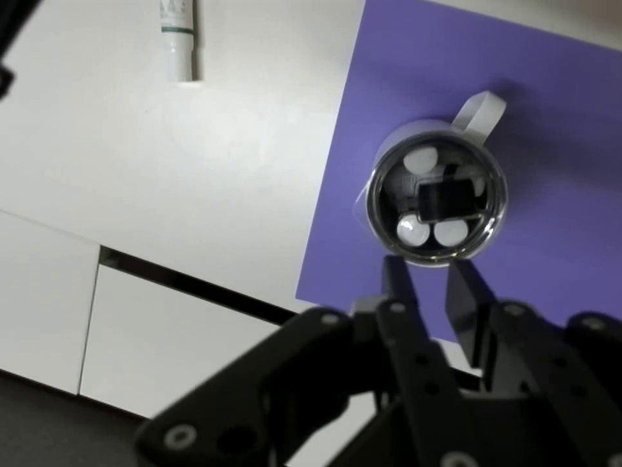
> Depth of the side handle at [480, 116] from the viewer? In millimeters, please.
278 mm
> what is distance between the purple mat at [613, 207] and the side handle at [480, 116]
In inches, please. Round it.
6 in
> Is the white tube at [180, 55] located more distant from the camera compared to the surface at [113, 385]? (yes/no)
No
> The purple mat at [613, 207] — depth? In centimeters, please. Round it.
36 cm
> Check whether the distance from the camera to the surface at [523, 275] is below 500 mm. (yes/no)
Yes
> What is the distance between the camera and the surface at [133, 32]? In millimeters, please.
383 mm
